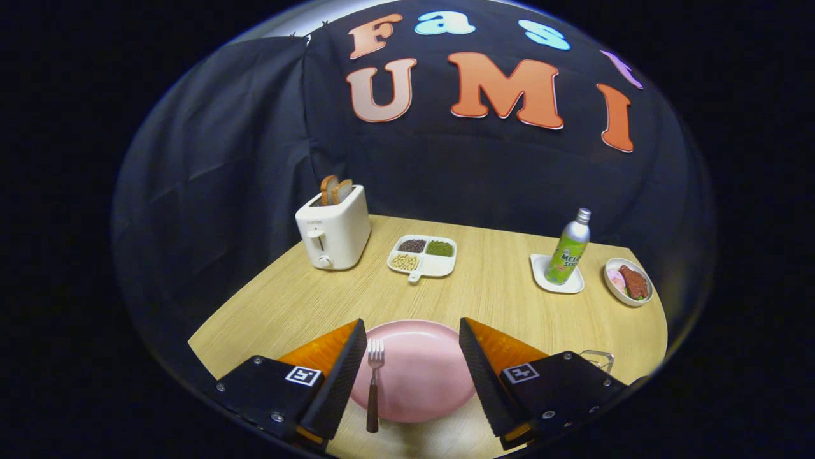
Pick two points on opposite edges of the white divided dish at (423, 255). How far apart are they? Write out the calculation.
True size: about 16.0 cm
Opposite edges: (388, 256), (455, 261)
Apparent size = sqrt((455 - 388)^2 + (261 - 256)^2) = 67 px
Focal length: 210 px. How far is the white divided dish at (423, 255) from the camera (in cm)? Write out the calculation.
Depth = focal length * true size / apparent size = 210 * 16.0 / 67 = 50.1 cm
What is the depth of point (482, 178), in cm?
62.3
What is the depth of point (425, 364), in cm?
25.3
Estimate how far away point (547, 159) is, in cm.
49.6
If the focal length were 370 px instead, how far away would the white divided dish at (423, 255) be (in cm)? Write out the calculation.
Depth = focal length * true size / apparent size = 370 * 16.0 / 67 = 88.4 cm
